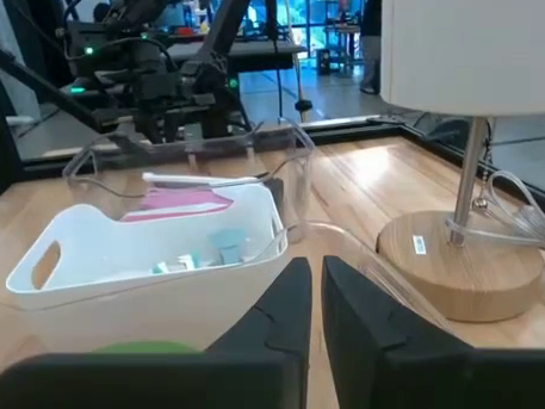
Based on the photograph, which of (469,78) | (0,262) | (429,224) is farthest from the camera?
(0,262)

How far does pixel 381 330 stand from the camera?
0.208 ft

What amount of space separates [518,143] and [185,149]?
10.744 feet

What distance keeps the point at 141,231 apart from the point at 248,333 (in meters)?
0.323

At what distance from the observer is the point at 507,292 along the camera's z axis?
0.285 meters

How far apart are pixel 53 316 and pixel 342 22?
16.198ft

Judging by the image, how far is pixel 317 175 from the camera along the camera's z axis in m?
0.604

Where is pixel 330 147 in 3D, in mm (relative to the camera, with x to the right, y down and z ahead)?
(111, -108, 727)

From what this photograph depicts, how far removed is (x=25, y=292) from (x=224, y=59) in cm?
54.1

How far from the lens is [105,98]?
1.959ft

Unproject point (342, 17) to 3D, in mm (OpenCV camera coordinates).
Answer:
(837, -2216, 4531)

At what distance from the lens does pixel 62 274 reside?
0.336 metres

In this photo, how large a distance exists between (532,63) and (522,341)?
196 mm

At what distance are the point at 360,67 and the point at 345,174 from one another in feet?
15.505

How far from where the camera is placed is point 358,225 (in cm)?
45.4

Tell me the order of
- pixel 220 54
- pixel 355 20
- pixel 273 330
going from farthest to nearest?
pixel 355 20 > pixel 220 54 > pixel 273 330

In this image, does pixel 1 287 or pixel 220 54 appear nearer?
pixel 1 287

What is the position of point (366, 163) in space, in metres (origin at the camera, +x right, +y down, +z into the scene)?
(0.156, -0.067, 0.634)

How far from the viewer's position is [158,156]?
2.256 feet

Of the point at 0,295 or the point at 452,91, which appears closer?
the point at 452,91

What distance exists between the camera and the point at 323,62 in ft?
15.737

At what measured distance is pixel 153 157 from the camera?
0.687 m

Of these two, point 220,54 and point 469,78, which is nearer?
point 469,78
